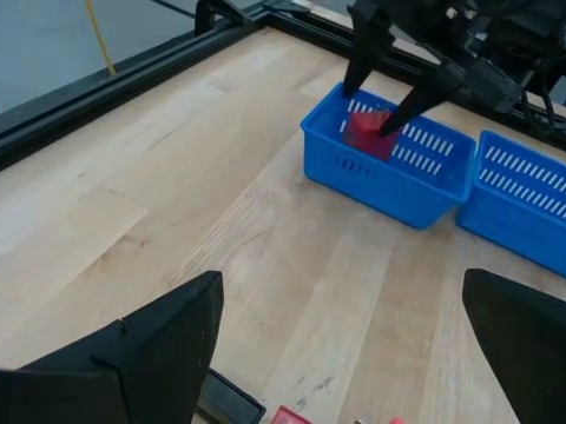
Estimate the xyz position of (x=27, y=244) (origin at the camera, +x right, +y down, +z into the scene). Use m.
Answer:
(-0.171, 0.022, 0.265)

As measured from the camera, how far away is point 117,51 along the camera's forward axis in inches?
84.24

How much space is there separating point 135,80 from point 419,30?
0.913 feet

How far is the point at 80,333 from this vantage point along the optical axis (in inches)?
9.12

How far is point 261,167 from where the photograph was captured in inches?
14.40

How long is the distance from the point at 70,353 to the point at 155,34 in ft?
8.65

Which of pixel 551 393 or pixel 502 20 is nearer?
pixel 551 393

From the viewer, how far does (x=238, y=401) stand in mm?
191

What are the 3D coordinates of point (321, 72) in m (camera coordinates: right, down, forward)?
(0.054, -0.194, 0.530)

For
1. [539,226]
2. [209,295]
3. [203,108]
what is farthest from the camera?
[203,108]

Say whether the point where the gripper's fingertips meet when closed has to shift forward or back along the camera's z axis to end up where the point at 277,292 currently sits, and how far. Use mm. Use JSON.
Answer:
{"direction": "forward", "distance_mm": 167}

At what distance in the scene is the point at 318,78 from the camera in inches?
20.35

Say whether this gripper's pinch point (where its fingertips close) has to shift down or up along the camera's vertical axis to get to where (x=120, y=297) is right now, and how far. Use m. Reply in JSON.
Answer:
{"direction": "down", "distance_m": 0.035}

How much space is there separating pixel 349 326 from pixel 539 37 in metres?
0.25

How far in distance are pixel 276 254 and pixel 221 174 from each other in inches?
3.84

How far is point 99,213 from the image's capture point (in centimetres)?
29.4

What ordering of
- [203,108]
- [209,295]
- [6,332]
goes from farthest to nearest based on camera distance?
[203,108] → [6,332] → [209,295]

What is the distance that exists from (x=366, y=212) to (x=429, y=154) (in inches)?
4.25

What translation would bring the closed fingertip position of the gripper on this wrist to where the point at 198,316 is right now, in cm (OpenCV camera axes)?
(-3.6, 0.4, -2.0)

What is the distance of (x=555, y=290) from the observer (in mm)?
328

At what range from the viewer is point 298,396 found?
0.748 feet

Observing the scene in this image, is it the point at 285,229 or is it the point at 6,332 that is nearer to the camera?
the point at 6,332

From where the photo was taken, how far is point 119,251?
275mm

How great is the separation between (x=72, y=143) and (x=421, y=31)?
302 millimetres

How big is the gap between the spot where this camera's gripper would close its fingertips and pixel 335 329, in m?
0.17

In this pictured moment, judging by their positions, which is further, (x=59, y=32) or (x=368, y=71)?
(x=59, y=32)

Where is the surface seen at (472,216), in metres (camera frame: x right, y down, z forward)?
(0.175, 0.004, 0.342)
